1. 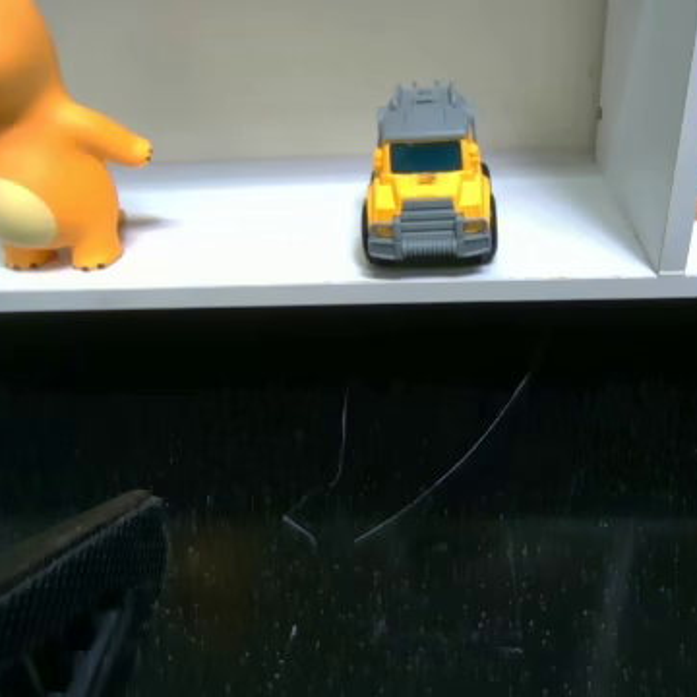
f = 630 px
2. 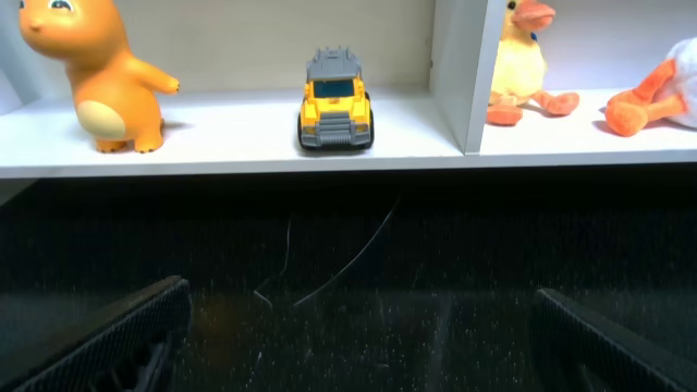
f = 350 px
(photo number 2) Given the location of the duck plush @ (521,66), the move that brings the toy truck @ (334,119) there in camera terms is 17.4 cm right, 6.2 cm up and 5.3 cm forward.
